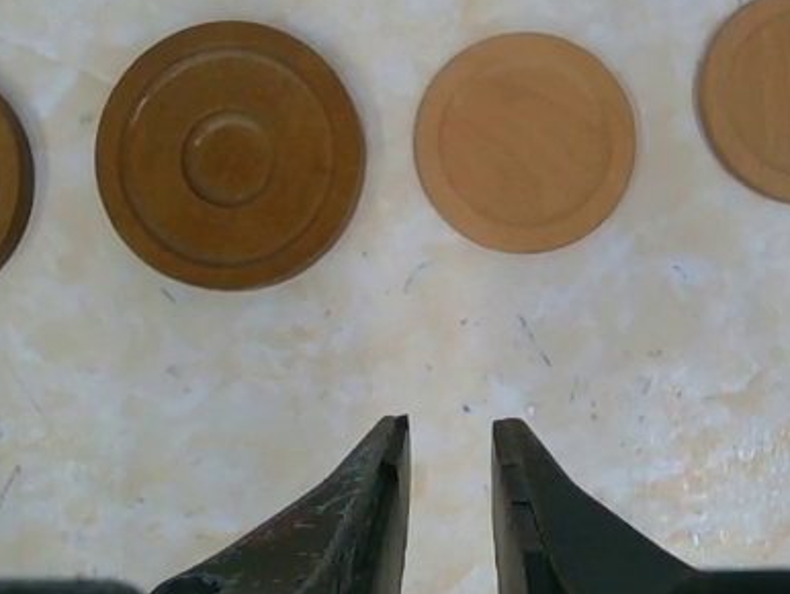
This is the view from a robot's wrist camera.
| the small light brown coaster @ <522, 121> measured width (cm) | 8.8 |
